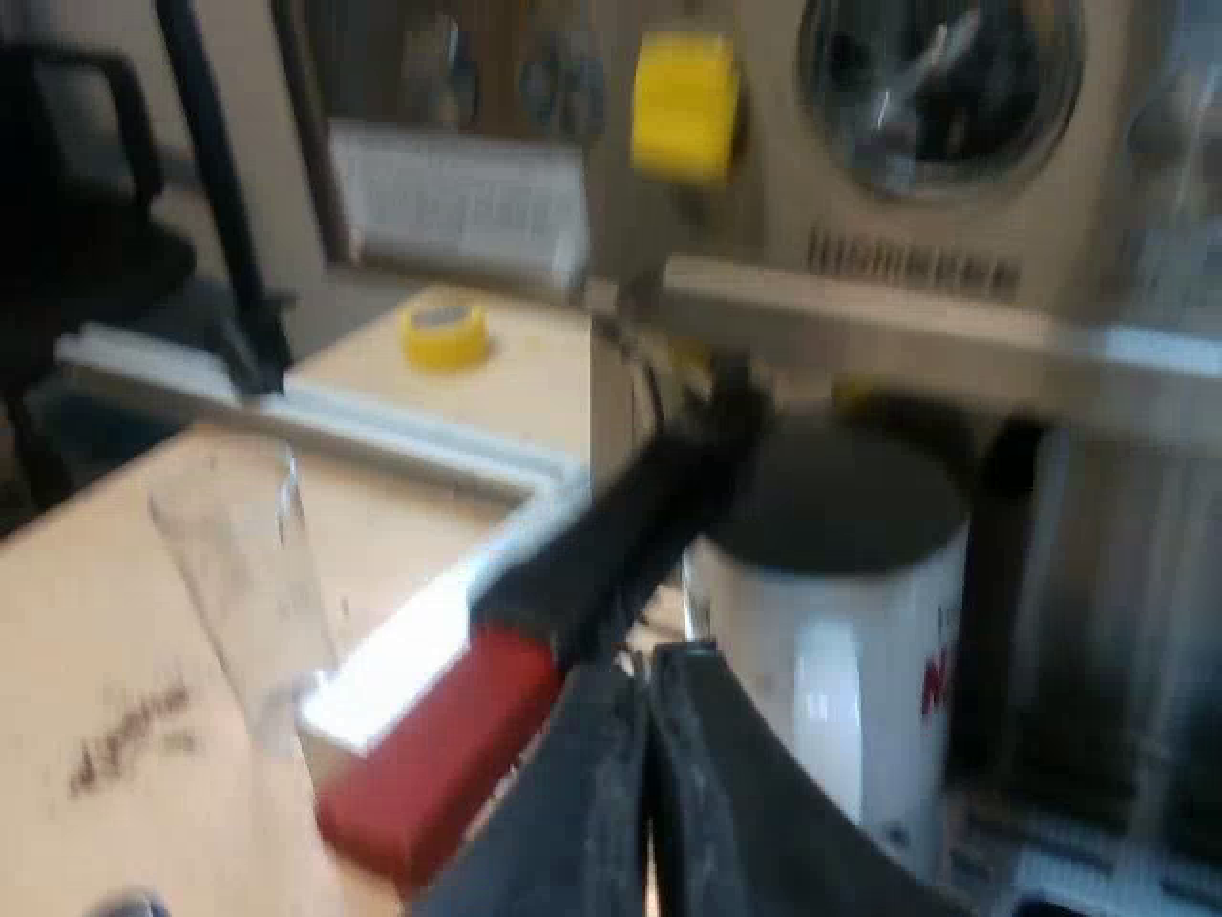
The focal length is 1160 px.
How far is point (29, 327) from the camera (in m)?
1.41
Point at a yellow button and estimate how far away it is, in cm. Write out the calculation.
Location: (684, 94)
Endpoints: (634, 102), (735, 111)
Size in the image = √((735 - 634)² + (111 - 102)²) = 101 px
Real size ≈ 2.0 cm
Depth = focal length · real size / size in the image = 1160 · 2.0 / 101 = 23.0 cm
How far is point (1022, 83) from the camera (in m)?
0.19
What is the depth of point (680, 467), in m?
0.27
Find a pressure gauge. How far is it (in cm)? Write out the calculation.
Location: (936, 96)
Endpoints: (804, 99), (1074, 99)
Size in the image = 1074 - 804 = 270 px
Real size ≈ 4.5 cm
Depth = focal length · real size / size in the image = 1160 · 4.5 / 270 = 19.3 cm
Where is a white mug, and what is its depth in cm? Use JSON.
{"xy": [829, 581], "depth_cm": 30.3}
